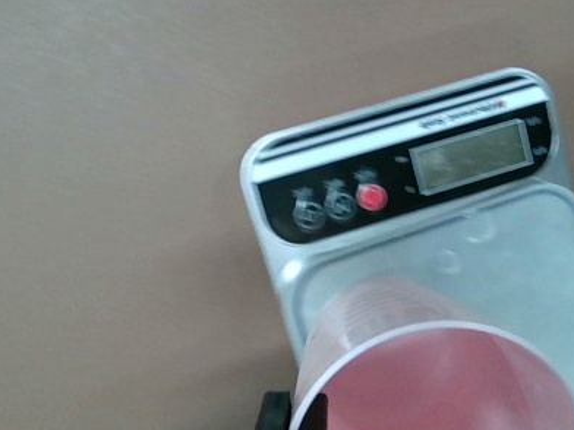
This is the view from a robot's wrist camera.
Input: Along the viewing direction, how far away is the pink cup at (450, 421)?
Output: Its depth is about 20.1 centimetres.
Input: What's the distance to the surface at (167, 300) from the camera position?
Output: About 27.2 centimetres from the camera.
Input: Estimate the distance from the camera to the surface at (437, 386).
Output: 21.5 centimetres or so.
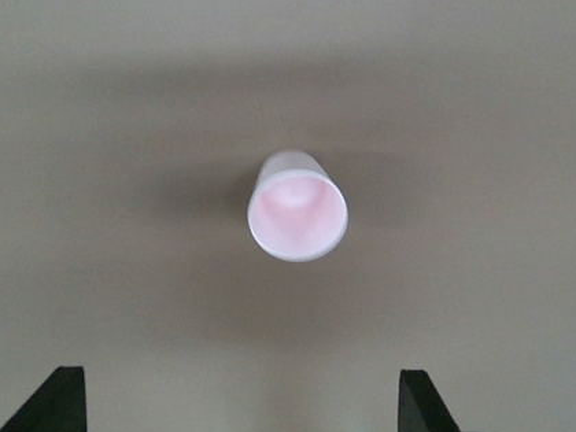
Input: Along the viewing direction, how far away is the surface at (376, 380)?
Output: Its depth is about 60.7 centimetres.
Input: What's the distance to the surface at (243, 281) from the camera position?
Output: About 53.6 centimetres from the camera.
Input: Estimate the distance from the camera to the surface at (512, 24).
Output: 44.0 centimetres or so.
